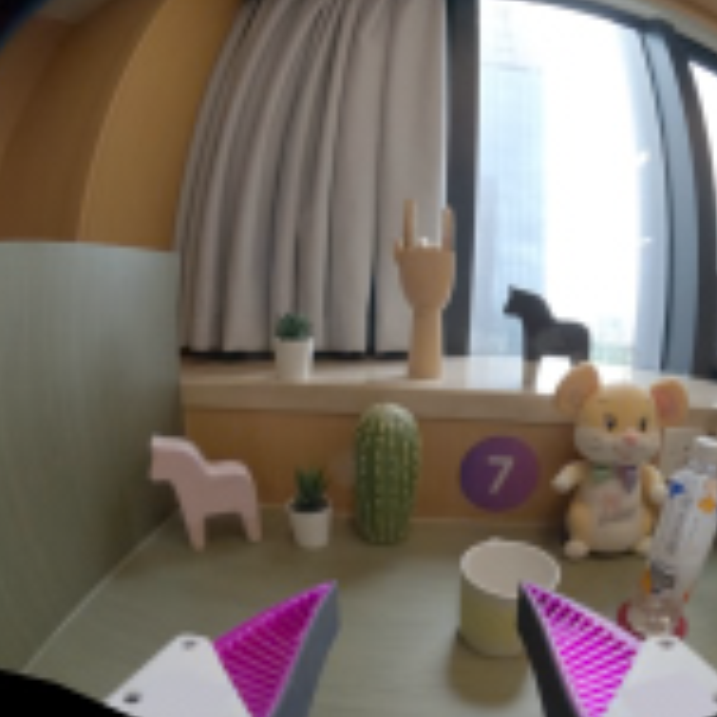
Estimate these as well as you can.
**Checking: how far is pixel (268, 714) from my camera right now?**
around 61 mm

**What's the range from the camera to pixel (367, 657)?**
around 312 mm

**Is pixel (206, 187) more than 490 mm from where the picture was taken? Write 1 for yes and 0 for no.**
1

